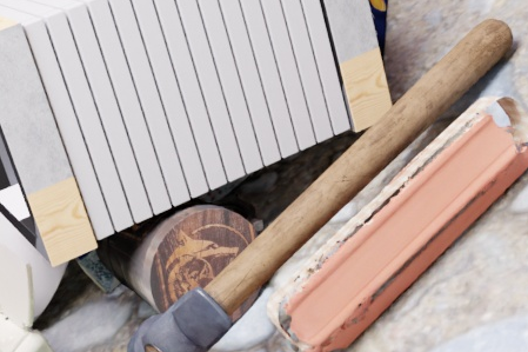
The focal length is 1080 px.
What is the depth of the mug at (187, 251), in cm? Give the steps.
Endpoints: (122, 282), (239, 213)
Physical size ~ 9.1 cm
Apparent size = sqrt((239 - 122)**2 + (282 - 213)**2) = 136 px
Distance = focal length * physical size / apparent size = 1080 * 9.1 / 136 = 72.3 cm
